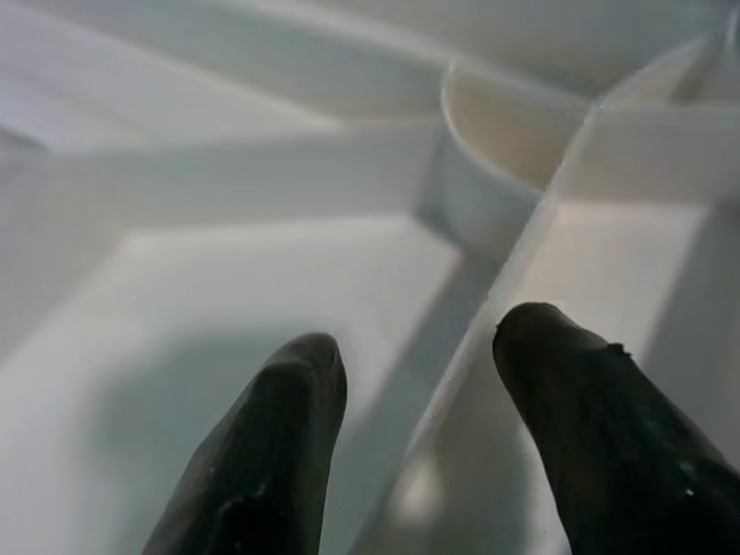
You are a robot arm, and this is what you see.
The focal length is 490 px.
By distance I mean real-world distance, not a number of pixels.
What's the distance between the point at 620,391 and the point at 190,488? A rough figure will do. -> Around 6 cm.
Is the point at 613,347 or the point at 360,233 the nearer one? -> The point at 613,347.
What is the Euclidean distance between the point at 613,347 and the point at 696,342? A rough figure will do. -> Around 6 cm.
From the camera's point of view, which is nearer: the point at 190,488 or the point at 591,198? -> The point at 190,488.
